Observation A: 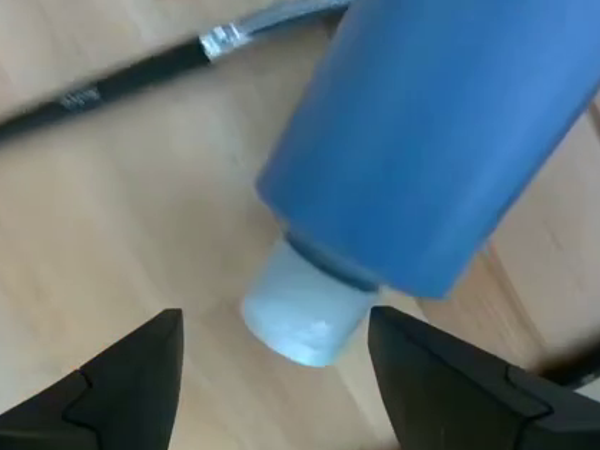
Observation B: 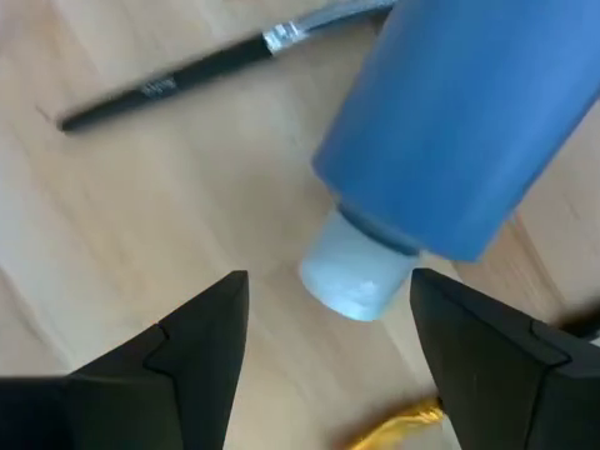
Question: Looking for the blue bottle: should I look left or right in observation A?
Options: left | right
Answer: right

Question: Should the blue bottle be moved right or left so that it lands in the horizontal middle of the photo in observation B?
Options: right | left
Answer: left

